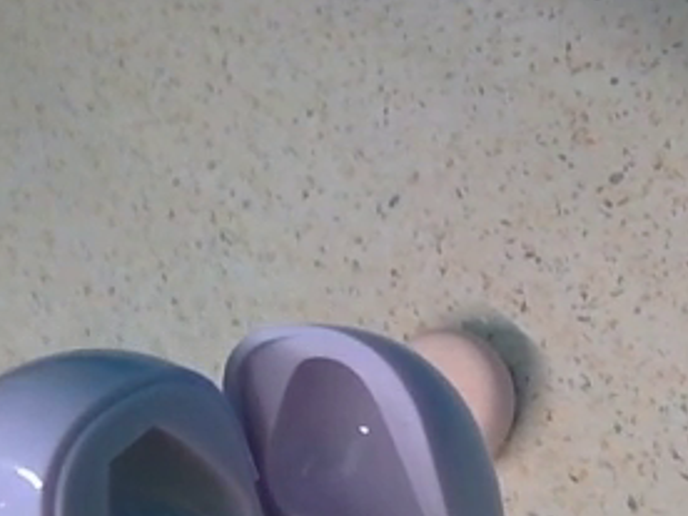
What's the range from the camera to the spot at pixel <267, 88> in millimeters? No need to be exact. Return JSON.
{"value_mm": 428}

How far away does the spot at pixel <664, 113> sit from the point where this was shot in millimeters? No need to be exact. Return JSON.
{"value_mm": 326}

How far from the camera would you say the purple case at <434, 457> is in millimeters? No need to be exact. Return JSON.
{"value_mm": 77}

